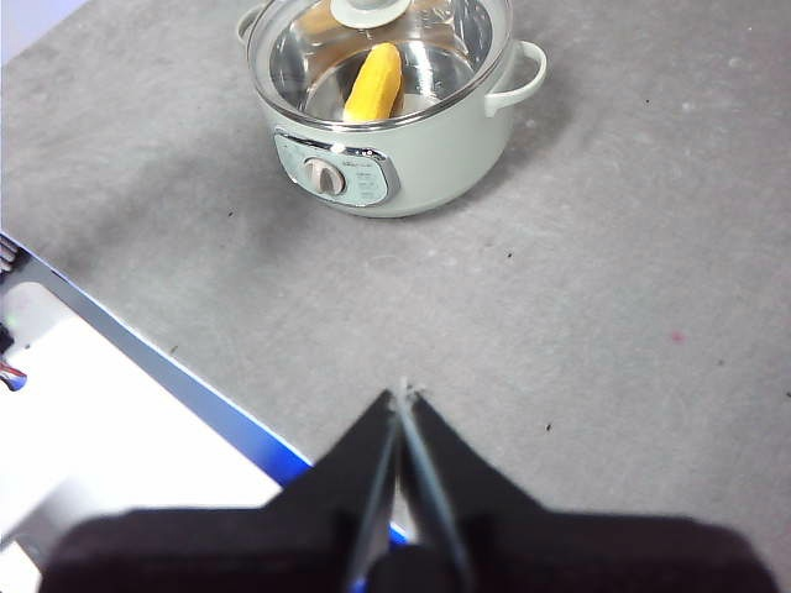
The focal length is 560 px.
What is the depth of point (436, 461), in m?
0.094
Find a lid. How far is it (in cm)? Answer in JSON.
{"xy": [305, 58], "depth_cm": 56.6}
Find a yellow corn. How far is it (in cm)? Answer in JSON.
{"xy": [375, 92], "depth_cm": 52.6}
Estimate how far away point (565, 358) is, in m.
0.468
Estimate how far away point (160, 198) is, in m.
0.614
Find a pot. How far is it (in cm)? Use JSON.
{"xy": [404, 163], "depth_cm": 47.4}
